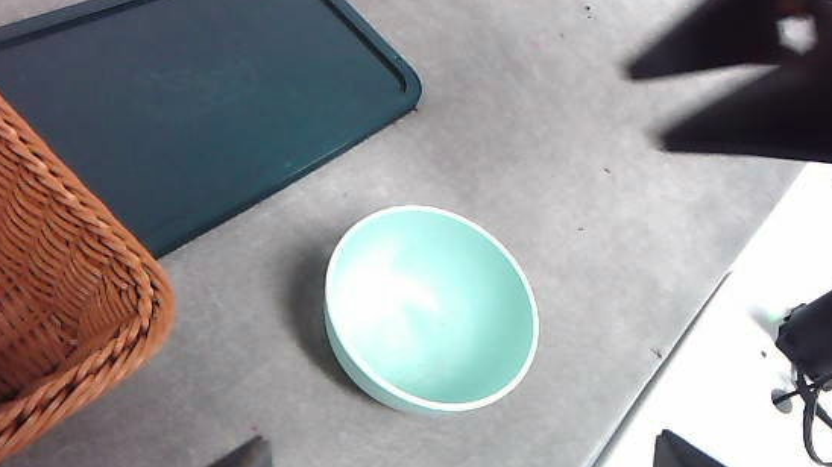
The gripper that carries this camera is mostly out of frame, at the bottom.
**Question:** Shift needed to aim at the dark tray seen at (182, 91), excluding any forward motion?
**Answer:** It needs 173mm left and 35mm up.

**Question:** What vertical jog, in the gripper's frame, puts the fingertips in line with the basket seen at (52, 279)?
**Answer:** It's 37mm down in the gripper's frame.

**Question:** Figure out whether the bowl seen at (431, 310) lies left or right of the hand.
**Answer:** For the bowl, it's left.

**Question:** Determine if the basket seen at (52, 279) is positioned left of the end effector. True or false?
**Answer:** true

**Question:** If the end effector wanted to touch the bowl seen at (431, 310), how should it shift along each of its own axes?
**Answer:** It's 22mm left, 92mm down and 292mm forward in the gripper's frame.

